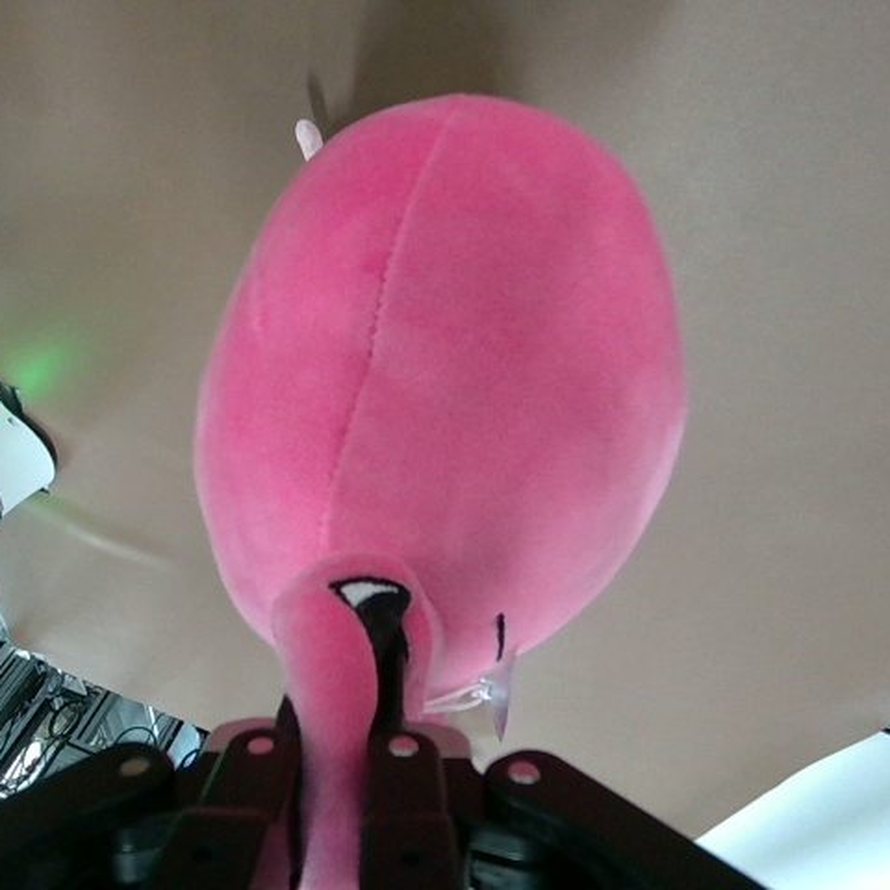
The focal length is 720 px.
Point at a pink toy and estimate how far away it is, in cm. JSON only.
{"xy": [445, 390], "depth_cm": 15.2}
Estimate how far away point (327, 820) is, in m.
0.113
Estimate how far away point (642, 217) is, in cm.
19.6
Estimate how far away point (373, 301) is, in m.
0.157
